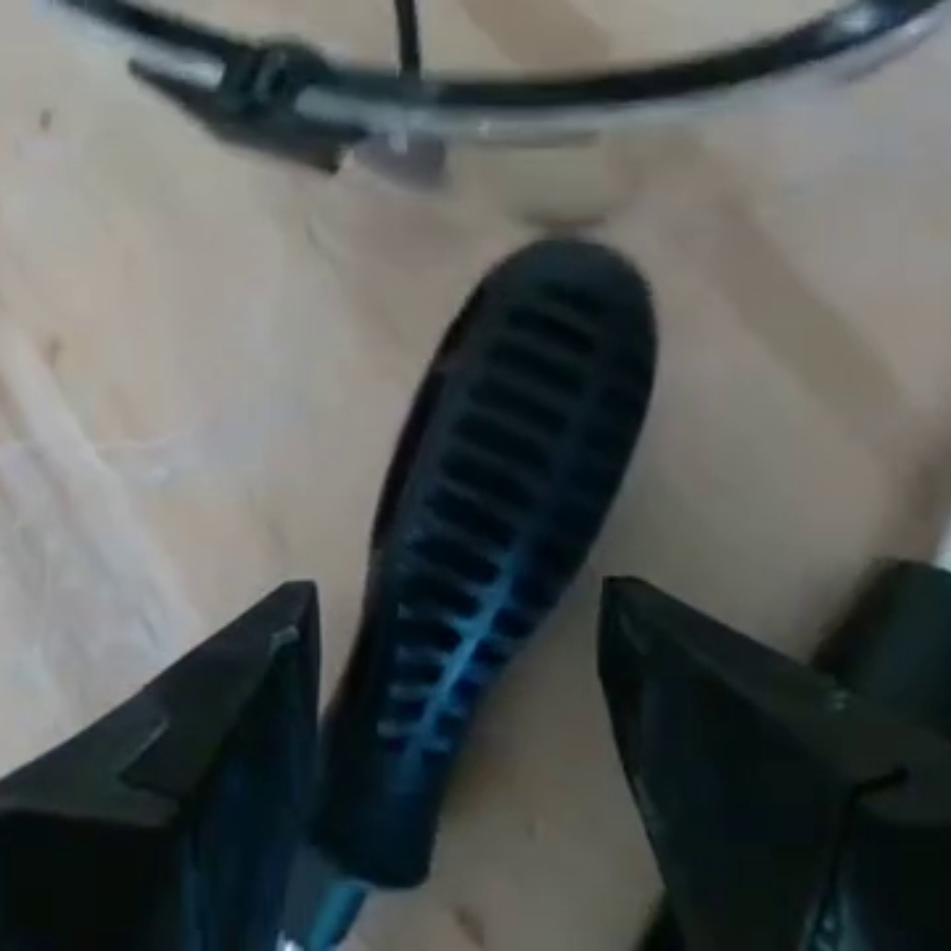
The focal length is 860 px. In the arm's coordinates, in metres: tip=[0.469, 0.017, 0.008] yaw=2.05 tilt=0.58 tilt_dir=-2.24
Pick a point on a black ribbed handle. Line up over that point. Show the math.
Black ribbed handle: at (487, 540)
Going straight down, the gripper lands at: (470, 614)
Offset right in the image ≈ 0.003 m
Offset up in the image ≈ 0.008 m
Image right, in the arm's axes = (cos(yaw), sin(yaw)) = (cos(2.05), sin(2.05)) = (-0.461, 0.887)
Image up, in the arm's axes = (-sin(yaw), cos(yaw)) = (-0.887, -0.461)
Move = offset right × image right + offset up × image up = 0.003 × (-0.461, 0.887) + 0.008 × (-0.887, -0.461) = (-0.008, -0.001) m
Goal = tip + move = (0.469, 0.017) + (-0.008, -0.001) = (0.461, 0.016) m
Distance to move = √((-0.008)² + (-0.001)²) = 0.008 m
Lined up before moving (within 0.02 m)? 0.008 < 0.02, so yes
